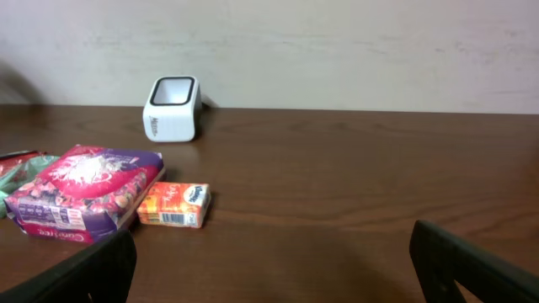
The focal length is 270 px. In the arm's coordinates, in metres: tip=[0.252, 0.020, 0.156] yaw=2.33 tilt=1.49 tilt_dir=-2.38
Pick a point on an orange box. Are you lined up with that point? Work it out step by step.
Orange box: pixel (172, 205)
Where the gripper would land if it went straight down: below the picture
Gap right in the picture ≈ -0.108 m
Gap up in the picture ≈ 0.166 m
Picture right, in the arm's axes = (cos(yaw), sin(yaw)) = (cos(2.33), sin(2.33)) = (-0.688, 0.725)
Picture up, in the arm's axes = (-sin(yaw), cos(yaw)) = (-0.725, -0.688)
Move = gap right × picture right + gap up × picture up = -0.108 × (-0.688, 0.725) + 0.166 × (-0.725, -0.688) = (-0.046, -0.193) m
New position = tip + move = (0.252, 0.020) + (-0.046, -0.193) = (0.206, -0.173) m
Distance to move = √((-0.046)² + (-0.193)²) = 0.198 m
Lined up (within 0.02 m)? 0.198 ≥ 0.02, so no
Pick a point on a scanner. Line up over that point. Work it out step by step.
Scanner: pixel (172, 108)
Where the gripper would land if it went straight down: below the picture
Gap right in the picture ≈ -0.166 m
Gap up in the picture ≈ 0.373 m
Picture right, in the arm's axes = (cos(yaw), sin(yaw)) = (cos(2.33), sin(2.33)) = (-0.688, 0.725)
Picture up, in the arm's axes = (-sin(yaw), cos(yaw)) = (-0.725, -0.688)
Move = gap right × picture right + gap up × picture up = -0.166 × (-0.688, 0.725) + 0.373 × (-0.725, -0.688) = (-0.156, -0.377) m
New position = tip + move = (0.252, 0.020) + (-0.156, -0.377) = (0.096, -0.357) m
Distance to move = √((-0.156)² + (-0.377)²) = 0.408 m
Lined up before moving (within 0.02 m)? 0.408 ≥ 0.02, so no
